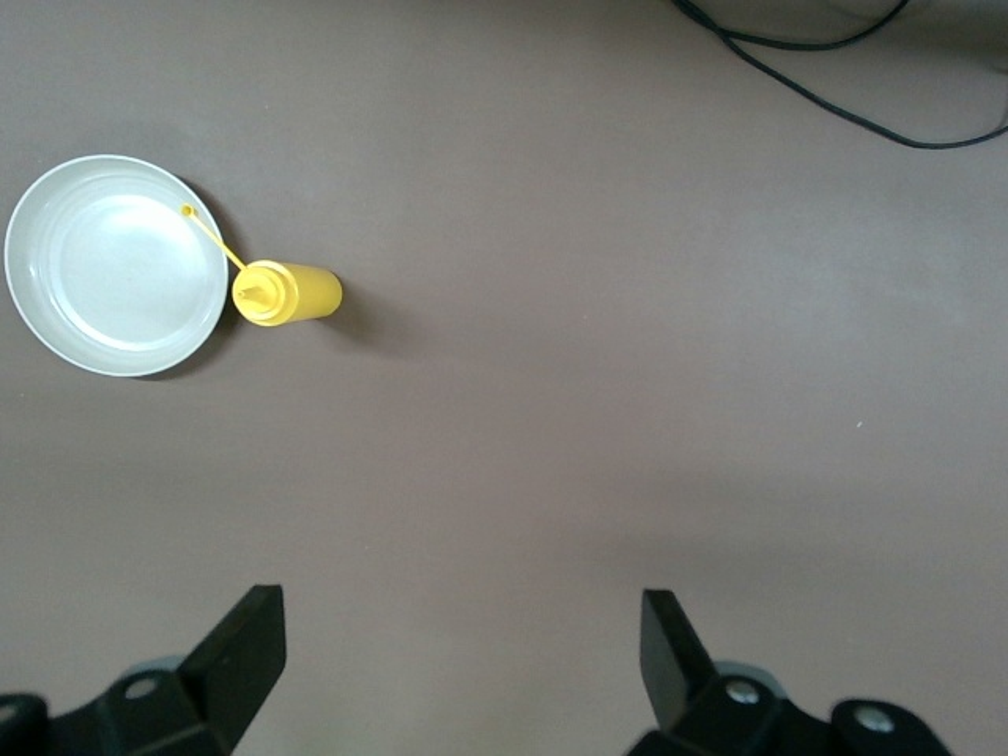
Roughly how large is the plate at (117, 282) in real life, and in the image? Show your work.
Physical size: about 19.9 cm
Edge pixels: (34, 184), (198, 347)
Size in the image = sqrt((198 - 34)^2 + (347 - 184)^2) = 231 px
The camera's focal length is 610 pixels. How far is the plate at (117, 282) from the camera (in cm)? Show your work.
Distance from the camera = focal length * physical size / size in the image = 610 * 19.9 / 231 = 52.5 cm
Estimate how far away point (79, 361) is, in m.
0.563
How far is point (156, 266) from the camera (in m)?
0.568
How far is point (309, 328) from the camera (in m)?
0.583
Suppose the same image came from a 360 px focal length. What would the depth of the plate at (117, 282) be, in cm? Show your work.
Distance from the camera = focal length * physical size / size in the image = 360 * 19.9 / 231 = 31.0 cm
